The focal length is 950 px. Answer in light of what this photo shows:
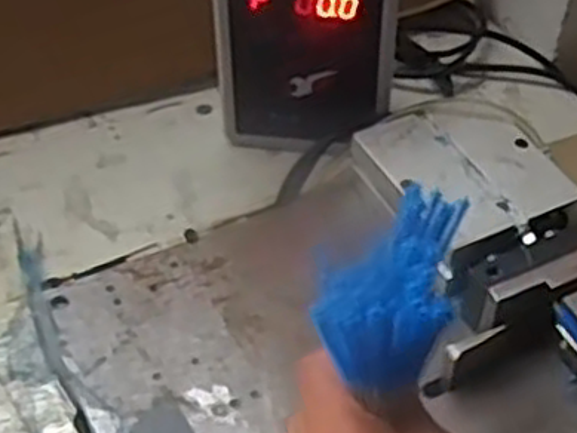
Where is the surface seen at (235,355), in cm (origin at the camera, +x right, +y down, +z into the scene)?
(-2.7, 7.4, 51.4)

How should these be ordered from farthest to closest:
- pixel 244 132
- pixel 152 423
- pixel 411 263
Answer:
pixel 244 132
pixel 152 423
pixel 411 263

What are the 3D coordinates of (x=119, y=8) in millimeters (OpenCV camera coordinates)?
(-110, -138, 661)

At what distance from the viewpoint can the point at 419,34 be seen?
735 millimetres

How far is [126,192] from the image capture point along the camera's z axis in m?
0.625

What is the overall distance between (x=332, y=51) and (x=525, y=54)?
209 millimetres

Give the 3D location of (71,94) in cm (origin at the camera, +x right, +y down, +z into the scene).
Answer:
(-14.4, -8.2, 67.3)

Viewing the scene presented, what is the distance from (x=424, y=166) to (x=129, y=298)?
186 millimetres

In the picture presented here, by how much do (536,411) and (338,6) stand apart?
258 millimetres

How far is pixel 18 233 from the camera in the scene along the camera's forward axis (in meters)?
0.596

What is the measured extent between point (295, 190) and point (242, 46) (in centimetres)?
9.4

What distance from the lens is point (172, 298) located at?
54.2 cm

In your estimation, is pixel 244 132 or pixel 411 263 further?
pixel 244 132

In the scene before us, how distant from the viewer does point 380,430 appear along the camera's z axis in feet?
1.257

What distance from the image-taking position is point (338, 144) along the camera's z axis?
62.2 cm

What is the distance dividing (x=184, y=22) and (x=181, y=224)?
0.147 m

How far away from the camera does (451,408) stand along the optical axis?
485 mm

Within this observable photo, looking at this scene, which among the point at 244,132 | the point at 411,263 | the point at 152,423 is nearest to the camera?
the point at 411,263

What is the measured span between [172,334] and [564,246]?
22.0 centimetres

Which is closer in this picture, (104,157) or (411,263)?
(411,263)

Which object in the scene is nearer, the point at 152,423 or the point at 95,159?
the point at 152,423

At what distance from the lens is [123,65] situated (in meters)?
0.673

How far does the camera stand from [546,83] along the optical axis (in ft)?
2.335
